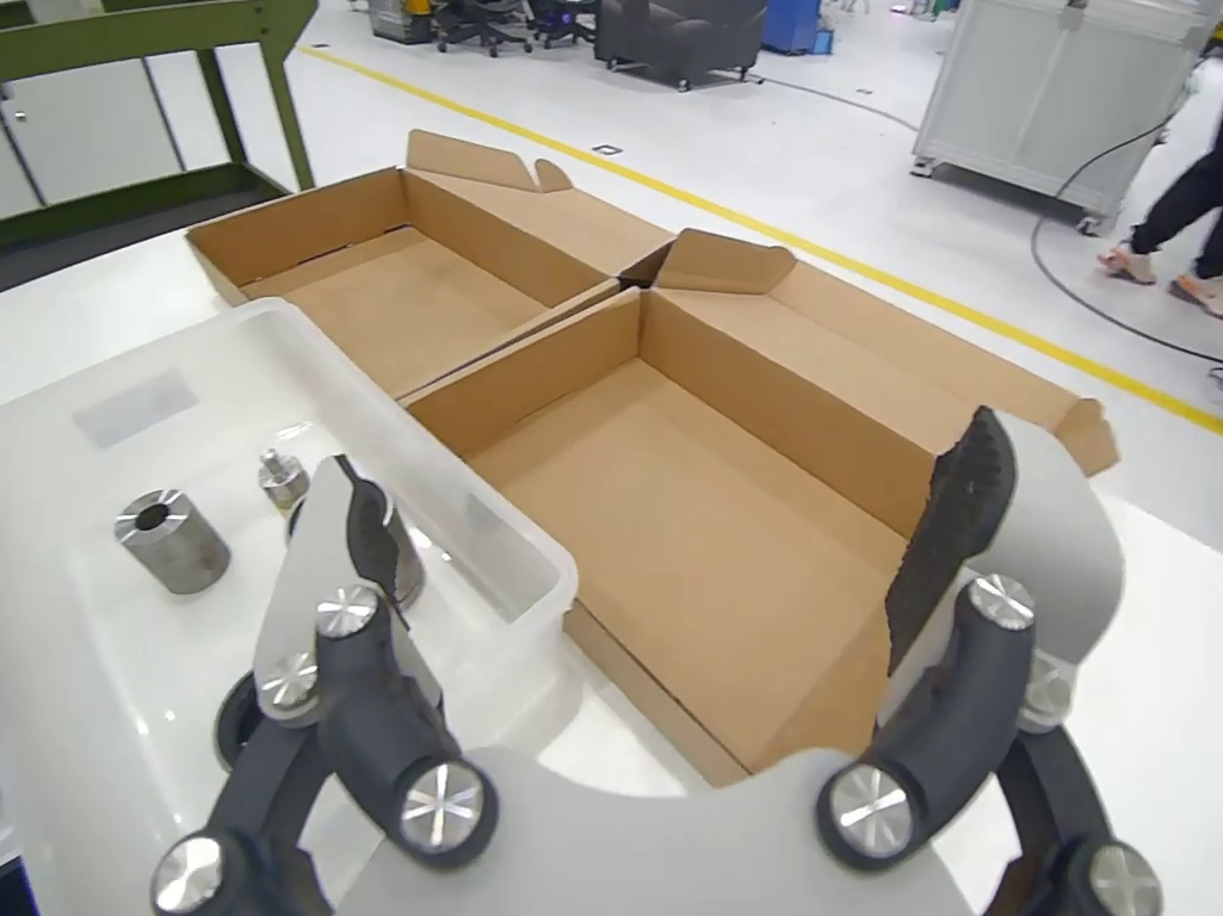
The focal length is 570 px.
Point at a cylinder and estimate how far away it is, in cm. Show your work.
Position in the image: (171, 539)
Edges: (135, 501), (215, 581)
Apparent size = sqrt((215 - 135)^2 + (581 - 501)^2) = 113 px
Actual size ≈ 6.1 cm
Depth = focal length * actual size / apparent size = 570 * 6.1 / 113 = 30.8 cm
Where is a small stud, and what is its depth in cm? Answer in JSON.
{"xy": [284, 476], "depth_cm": 32.6}
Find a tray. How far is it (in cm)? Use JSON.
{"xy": [514, 534], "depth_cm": 26.5}
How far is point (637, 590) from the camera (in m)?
0.346
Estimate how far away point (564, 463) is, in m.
0.412
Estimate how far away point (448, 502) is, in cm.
30.9
